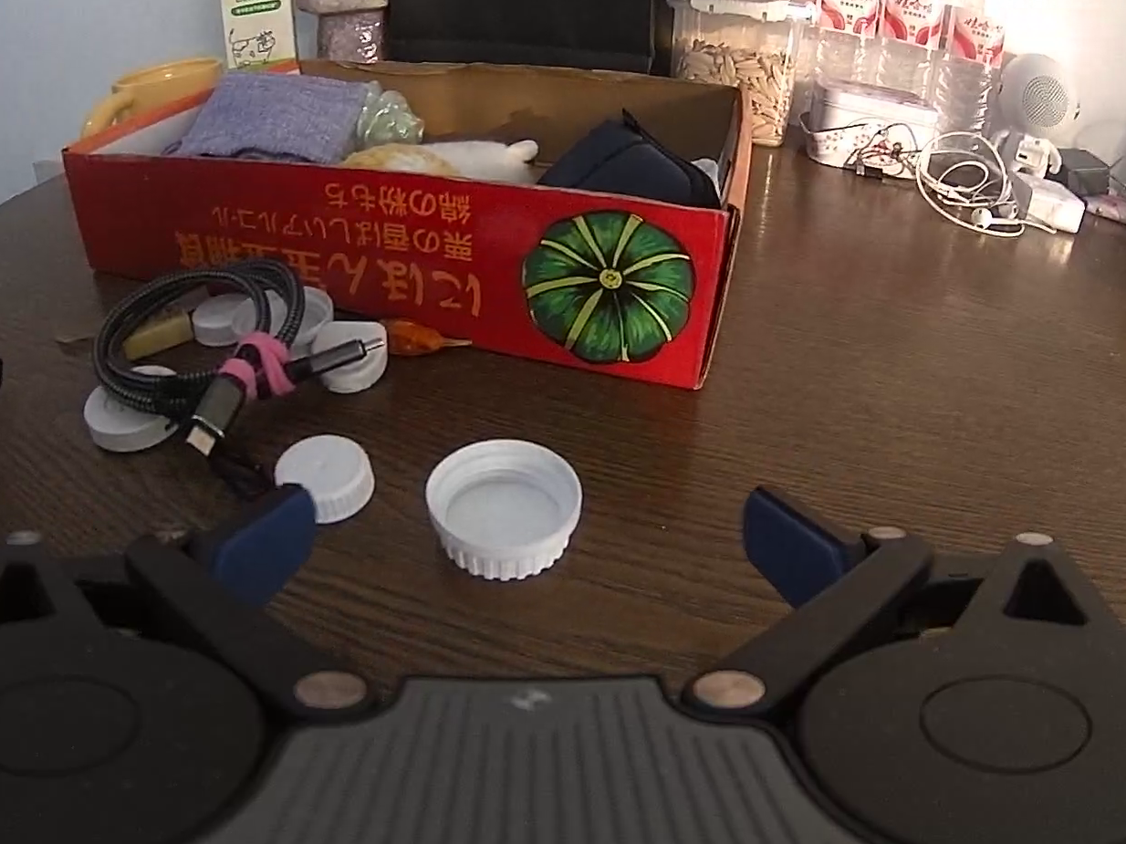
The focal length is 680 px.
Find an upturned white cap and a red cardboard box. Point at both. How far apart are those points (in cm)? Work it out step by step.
Upturned white cap: at (504, 520), depth ~ 17.9 cm
Red cardboard box: at (395, 258), depth ~ 25.3 cm
Gap across the image ~ 9.0 cm
Depth gap = 25.3 - 17.9 = 7.4 cm
Straight-line distance = sqrt(gap across the image**2 + depth gap**2) = sqrt(9.0**2 + 7.4**2) = 11.7 cm
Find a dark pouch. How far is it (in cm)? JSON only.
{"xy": [622, 170], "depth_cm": 28.5}
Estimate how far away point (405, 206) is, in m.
0.24
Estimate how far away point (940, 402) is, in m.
0.24
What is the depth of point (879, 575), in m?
0.07
